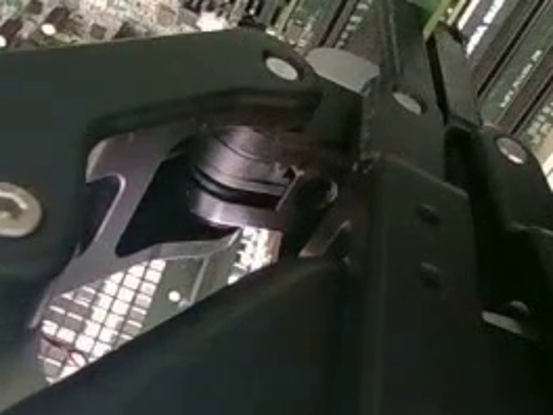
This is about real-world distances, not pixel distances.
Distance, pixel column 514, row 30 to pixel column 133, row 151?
Roughly 227 mm.
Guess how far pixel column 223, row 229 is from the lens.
Roughly 113 mm.
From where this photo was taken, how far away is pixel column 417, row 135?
Roughly 121 mm.
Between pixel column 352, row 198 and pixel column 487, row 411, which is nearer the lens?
Pixel column 487, row 411.
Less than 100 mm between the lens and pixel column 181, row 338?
Yep.
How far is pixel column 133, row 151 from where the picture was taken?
Roughly 98 mm.
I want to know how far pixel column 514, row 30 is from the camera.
Roughly 291 mm.
